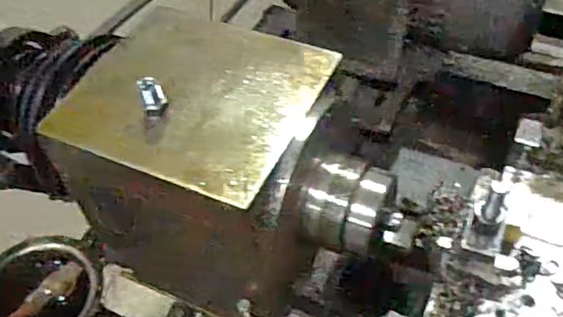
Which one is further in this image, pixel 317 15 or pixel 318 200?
pixel 317 15

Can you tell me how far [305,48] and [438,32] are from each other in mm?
237

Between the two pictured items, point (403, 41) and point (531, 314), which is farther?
point (403, 41)

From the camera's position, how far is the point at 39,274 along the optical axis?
2.083 feet

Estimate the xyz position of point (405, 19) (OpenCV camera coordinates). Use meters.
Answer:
(0.132, -0.148, 0.628)

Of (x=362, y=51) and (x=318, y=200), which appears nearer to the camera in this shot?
(x=318, y=200)

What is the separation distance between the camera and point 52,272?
25.28 inches

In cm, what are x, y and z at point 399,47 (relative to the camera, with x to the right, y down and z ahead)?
(12.8, -12.1, 64.3)

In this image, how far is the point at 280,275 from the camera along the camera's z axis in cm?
50.7

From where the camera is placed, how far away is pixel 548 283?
1.390ft

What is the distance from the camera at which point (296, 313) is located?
0.503 metres

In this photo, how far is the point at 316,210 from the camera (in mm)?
431

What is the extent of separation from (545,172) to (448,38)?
184mm

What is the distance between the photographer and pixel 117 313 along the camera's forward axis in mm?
654

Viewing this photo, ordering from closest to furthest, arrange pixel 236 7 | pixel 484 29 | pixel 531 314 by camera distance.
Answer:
pixel 531 314 < pixel 484 29 < pixel 236 7

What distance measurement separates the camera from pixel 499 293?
422 mm

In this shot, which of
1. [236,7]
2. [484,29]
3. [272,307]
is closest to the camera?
[272,307]

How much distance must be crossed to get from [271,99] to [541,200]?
0.262 m

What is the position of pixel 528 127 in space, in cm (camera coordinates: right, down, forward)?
(22.9, -2.9, 54.4)

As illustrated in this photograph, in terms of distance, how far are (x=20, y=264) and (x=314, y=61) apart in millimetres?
389

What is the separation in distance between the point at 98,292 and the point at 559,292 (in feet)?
1.481

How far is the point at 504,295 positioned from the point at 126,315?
0.409 metres

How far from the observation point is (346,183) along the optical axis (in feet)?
1.402
